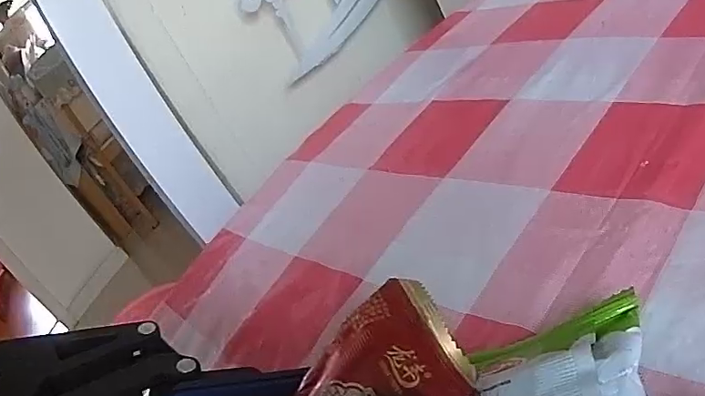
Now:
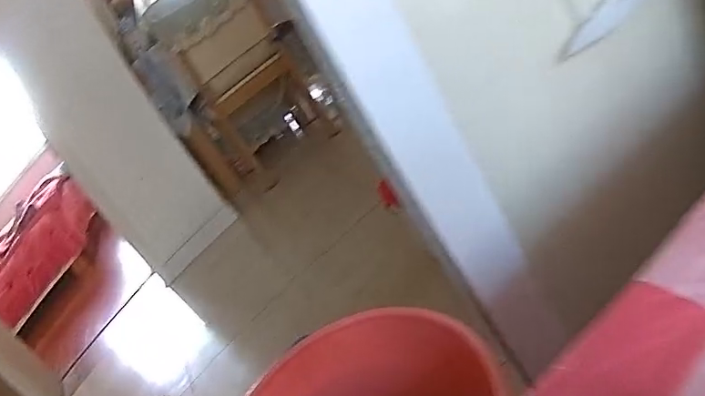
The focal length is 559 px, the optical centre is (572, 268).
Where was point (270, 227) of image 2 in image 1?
[156, 263]
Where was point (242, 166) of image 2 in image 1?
[129, 209]
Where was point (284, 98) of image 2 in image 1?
hidden
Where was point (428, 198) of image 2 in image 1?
[186, 205]
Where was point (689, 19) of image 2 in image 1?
[409, 34]
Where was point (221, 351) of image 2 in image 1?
hidden
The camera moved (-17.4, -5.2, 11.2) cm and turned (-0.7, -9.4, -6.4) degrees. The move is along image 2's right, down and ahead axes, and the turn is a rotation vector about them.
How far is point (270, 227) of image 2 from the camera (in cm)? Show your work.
Match in image 1: (156, 263)
Lens distortion: too large to triangulate
Depth by eye ~ 176.9 cm
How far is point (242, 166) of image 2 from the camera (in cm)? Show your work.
Match in image 1: (129, 209)
Lens distortion: too large to triangulate
Depth by eye ~ 201.2 cm
